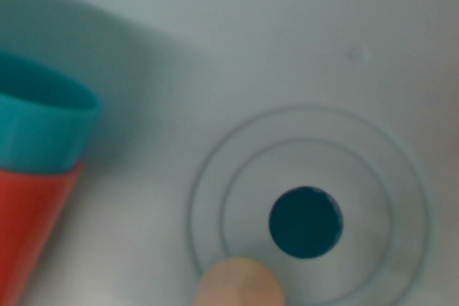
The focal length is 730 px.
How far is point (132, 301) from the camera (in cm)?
18.6
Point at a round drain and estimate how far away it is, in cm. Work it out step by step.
Location: (272, 191)
Edge pixels: (215, 151), (414, 277)
Apparent size = sqrt((414 - 215)^2 + (277 - 151)^2) = 236 px
Physical size ≈ 5.8 cm
Depth = focal length * physical size / apparent size = 730 * 5.8 / 236 = 17.9 cm
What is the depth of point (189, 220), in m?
0.18
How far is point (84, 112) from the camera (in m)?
0.15
